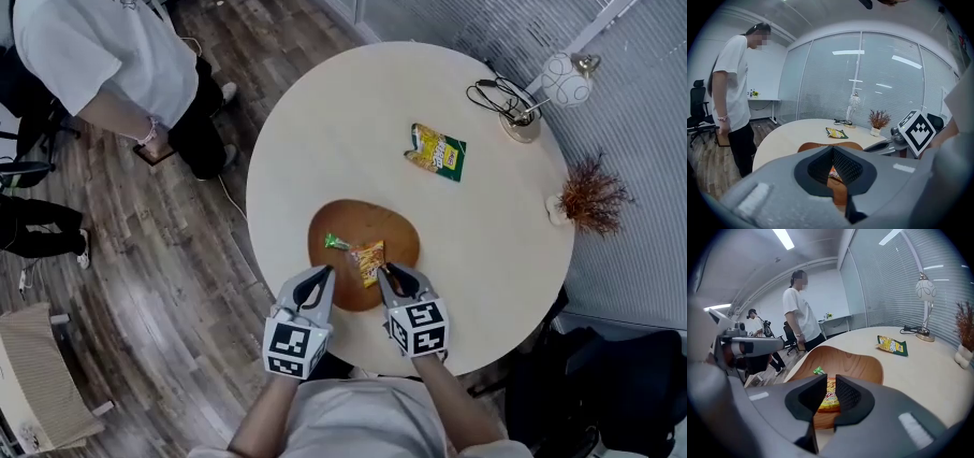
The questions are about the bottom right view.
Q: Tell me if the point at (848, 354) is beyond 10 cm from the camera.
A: yes
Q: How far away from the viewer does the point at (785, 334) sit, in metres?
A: about 2.53 m
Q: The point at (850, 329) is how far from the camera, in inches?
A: about 96 in
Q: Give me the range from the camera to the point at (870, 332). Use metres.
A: about 0.49 m
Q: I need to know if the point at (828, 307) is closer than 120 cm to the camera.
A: no
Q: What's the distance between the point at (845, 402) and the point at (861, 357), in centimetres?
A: about 14 cm
